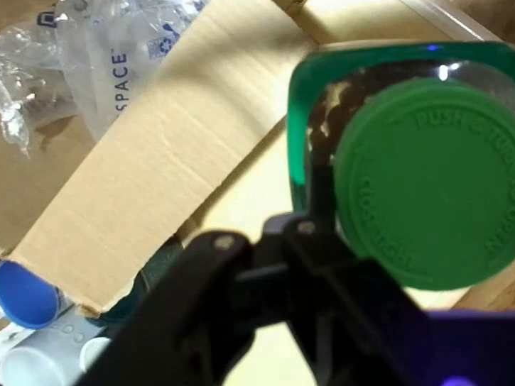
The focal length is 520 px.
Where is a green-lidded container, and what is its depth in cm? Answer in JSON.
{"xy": [418, 163], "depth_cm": 13.8}
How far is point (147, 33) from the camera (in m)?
0.51
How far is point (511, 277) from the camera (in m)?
1.42
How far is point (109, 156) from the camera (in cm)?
33.9
